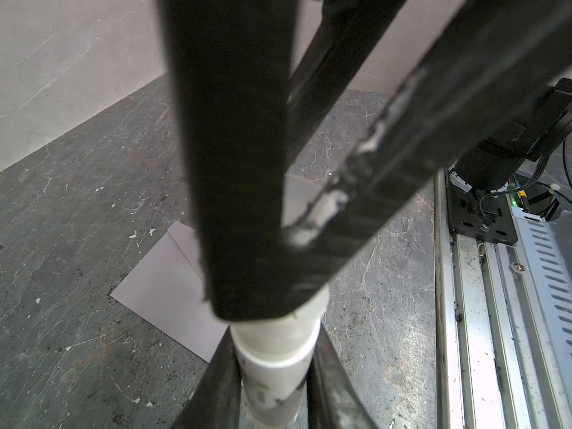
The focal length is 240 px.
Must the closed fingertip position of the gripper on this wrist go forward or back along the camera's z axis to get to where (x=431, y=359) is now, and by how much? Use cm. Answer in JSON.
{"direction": "forward", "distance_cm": 13.7}

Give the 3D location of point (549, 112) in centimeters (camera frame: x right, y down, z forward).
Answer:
(25.9, -9.5, 24.3)

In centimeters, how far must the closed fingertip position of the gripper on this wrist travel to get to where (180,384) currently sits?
18.1

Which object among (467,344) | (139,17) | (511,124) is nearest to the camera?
(467,344)

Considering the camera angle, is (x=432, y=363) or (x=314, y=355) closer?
(x=314, y=355)

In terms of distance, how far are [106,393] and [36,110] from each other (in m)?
0.539

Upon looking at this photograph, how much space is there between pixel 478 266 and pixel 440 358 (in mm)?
119

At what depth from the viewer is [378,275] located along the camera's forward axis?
283 mm

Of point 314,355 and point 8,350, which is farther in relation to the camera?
point 8,350

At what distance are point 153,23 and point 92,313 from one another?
0.719 metres

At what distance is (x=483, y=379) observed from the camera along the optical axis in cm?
22.4

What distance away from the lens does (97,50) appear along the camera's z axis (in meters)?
0.521

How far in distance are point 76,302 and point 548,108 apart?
1.736 feet

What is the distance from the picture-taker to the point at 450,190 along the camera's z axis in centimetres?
35.3

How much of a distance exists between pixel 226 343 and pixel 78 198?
41.9 centimetres

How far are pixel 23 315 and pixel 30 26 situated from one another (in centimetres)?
49.6

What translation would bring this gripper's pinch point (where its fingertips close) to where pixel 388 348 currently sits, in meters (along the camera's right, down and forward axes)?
(0.102, 0.072, 0.142)

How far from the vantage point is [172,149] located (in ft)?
1.433

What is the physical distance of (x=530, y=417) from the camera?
208mm

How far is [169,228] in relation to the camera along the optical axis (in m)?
0.322

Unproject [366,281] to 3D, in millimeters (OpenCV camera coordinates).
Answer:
(91, 70, 279)

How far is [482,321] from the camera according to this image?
25.3cm

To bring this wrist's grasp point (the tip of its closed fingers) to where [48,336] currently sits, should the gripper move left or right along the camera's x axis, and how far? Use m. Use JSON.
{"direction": "left", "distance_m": 0.241}

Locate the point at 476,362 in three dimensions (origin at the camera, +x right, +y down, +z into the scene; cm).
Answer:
(17.2, 12.5, 23.2)

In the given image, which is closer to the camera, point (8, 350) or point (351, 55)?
point (351, 55)

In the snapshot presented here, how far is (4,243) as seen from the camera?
311 millimetres

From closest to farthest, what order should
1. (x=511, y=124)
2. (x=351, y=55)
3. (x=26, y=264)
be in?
(x=351, y=55)
(x=511, y=124)
(x=26, y=264)
